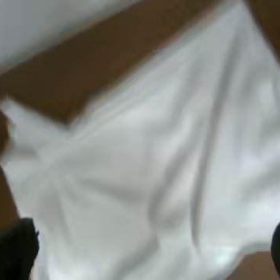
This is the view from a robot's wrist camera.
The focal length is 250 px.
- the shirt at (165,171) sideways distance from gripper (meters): right 0.017
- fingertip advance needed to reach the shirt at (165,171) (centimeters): 32.4
